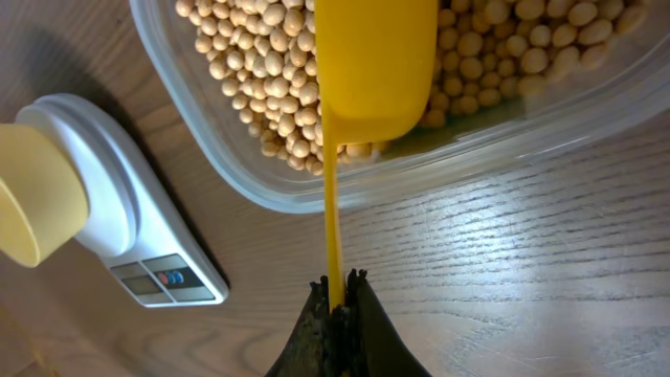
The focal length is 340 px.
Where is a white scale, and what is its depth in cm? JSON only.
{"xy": [136, 234], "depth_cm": 29.4}
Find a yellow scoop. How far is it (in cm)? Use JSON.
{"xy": [375, 32], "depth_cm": 9.0}
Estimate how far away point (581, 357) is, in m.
0.183
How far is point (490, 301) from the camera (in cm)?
19.4
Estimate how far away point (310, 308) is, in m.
0.075
